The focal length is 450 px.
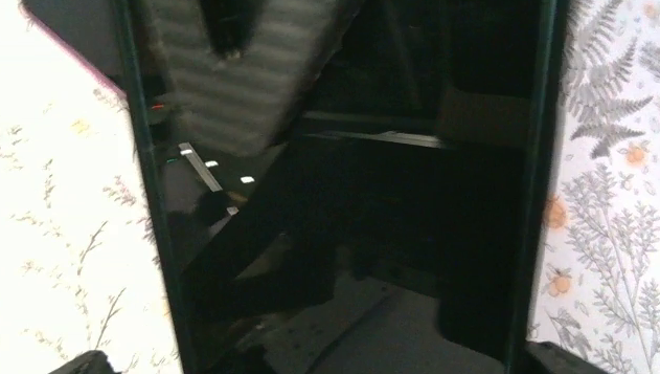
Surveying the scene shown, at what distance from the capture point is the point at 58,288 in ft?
0.66

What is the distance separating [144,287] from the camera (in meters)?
0.21

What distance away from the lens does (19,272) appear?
19.9 cm

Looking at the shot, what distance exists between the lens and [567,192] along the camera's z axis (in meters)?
0.29

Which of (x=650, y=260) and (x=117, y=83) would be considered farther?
(x=650, y=260)

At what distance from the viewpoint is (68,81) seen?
0.22m

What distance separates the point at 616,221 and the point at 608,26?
0.13 metres

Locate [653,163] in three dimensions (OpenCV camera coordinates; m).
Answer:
(0.220, -0.015, 0.314)

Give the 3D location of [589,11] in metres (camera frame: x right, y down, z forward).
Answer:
(0.176, -0.119, 0.318)

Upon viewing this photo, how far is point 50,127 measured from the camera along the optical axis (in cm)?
21.2

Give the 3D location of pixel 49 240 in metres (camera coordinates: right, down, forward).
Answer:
(-0.132, 0.025, 0.204)

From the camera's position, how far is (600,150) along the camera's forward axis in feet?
0.99

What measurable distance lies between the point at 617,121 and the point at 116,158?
31.4 centimetres

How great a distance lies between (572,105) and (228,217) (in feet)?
0.94

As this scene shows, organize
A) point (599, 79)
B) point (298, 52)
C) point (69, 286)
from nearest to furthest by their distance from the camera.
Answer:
1. point (298, 52)
2. point (69, 286)
3. point (599, 79)

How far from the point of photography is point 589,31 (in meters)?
0.32

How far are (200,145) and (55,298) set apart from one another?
17.8 centimetres

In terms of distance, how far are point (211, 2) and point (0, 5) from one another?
0.713 feet

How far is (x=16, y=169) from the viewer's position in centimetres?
20.5

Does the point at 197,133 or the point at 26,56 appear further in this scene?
the point at 26,56

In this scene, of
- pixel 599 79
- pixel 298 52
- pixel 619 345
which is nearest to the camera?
pixel 298 52

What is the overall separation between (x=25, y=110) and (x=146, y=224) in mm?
79

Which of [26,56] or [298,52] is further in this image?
[26,56]
